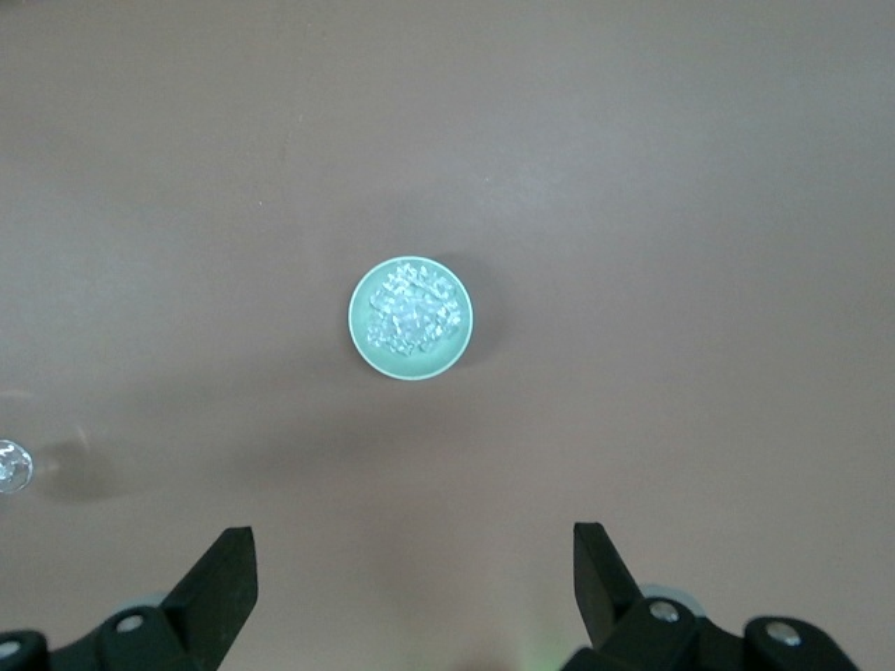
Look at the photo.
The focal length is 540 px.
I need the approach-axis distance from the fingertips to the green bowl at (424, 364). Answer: 44.4cm.
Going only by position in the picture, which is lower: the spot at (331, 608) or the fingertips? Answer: The spot at (331, 608).
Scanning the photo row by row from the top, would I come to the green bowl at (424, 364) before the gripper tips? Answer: Yes.
